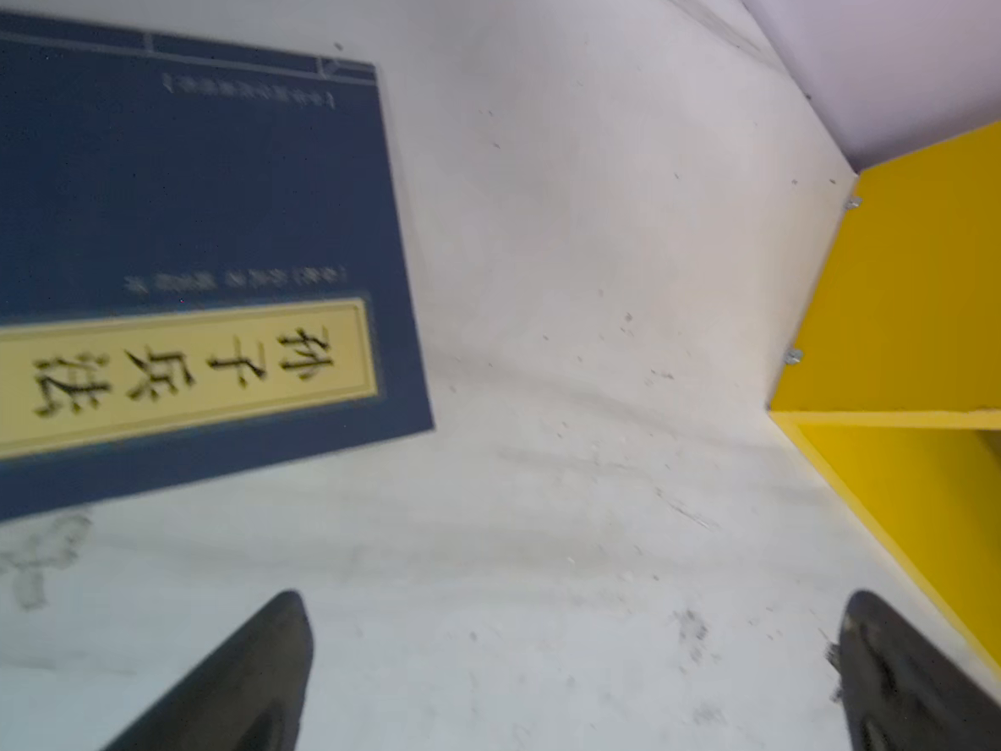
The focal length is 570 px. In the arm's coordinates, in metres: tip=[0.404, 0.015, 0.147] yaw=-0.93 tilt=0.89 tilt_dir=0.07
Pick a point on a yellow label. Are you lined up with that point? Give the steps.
Yellow label: pixel (75, 381)
Where the gripper would land, going straight down: (370, 541)
Gap right in the picture ≈ -0.083 m
Gap up in the picture ≈ 0.044 m
Picture right, in the arm's axes = (cos(yaw), sin(yaw)) = (cos(-0.93), sin(-0.93)) = (0.598, -0.802)
Picture up, in the arm's axes = (-sin(yaw), cos(yaw)) = (0.802, 0.598)
Move = gap right * picture right + gap up * picture up = -0.083 * (0.598, -0.802) + 0.044 * (0.802, 0.598) = (-0.014, 0.093) m
Target = tip + move = (0.404, 0.015) + (-0.014, 0.093) = (0.390, 0.108) m
Length of the move = sqrt((-0.014)^2 + 0.093^2) = 0.094 m
Lined up (within 0.02 m)? 0.094 >= 0.02, so no
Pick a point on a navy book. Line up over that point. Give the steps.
Navy book: pixel (98, 290)
Where the gripper would land, going straight down: (370, 541)
Gap right in the picture ≈ -0.082 m
Gap up in the picture ≈ 0.067 m
Picture right, in the arm's axes = (cos(yaw), sin(yaw)) = (cos(-0.93), sin(-0.93)) = (0.598, -0.802)
Picture up, in the arm's axes = (-sin(yaw), cos(yaw)) = (0.802, 0.598)
Move = gap right * picture right + gap up * picture up = -0.082 * (0.598, -0.802) + 0.067 * (0.802, 0.598) = (0.005, 0.106) m
Target = tip + move = (0.404, 0.015) + (0.005, 0.106) = (0.409, 0.121) m
Length of the move = sqrt(0.005^2 + 0.106^2) = 0.106 m
Lined up already (within 0.02 m)? 0.106 >= 0.02, so no
